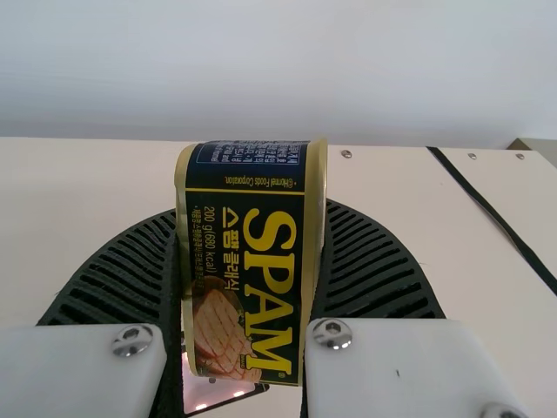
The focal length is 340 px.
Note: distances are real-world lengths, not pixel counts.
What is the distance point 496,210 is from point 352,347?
19.30 inches

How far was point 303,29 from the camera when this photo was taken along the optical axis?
0.353 m

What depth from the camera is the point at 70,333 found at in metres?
0.067

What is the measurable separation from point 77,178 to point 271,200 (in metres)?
0.254

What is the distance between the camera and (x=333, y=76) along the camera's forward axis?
410mm

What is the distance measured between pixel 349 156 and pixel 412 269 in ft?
1.184

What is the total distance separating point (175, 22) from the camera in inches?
11.98

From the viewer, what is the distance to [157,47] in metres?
0.315

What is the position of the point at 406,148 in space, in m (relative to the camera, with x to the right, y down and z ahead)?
(0.188, -0.081, 0.501)

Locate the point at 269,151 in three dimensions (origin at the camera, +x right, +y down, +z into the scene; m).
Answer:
(-0.003, -0.016, 0.107)

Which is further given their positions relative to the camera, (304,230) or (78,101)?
(78,101)

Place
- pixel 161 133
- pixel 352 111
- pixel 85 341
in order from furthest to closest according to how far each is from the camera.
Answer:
pixel 352 111 → pixel 161 133 → pixel 85 341

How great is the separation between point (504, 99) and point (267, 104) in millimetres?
432

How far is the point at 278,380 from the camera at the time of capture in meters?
0.117

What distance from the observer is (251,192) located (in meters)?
0.102

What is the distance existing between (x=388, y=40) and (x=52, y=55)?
0.350 metres

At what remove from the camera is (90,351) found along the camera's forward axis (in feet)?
0.208

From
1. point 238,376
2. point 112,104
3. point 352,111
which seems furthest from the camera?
point 352,111

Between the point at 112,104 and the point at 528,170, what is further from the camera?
the point at 528,170

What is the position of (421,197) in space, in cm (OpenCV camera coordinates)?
(18.1, -0.8, 42.7)

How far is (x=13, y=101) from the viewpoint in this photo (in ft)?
0.998

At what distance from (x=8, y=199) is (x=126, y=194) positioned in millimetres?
84

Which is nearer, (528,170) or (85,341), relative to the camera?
(85,341)
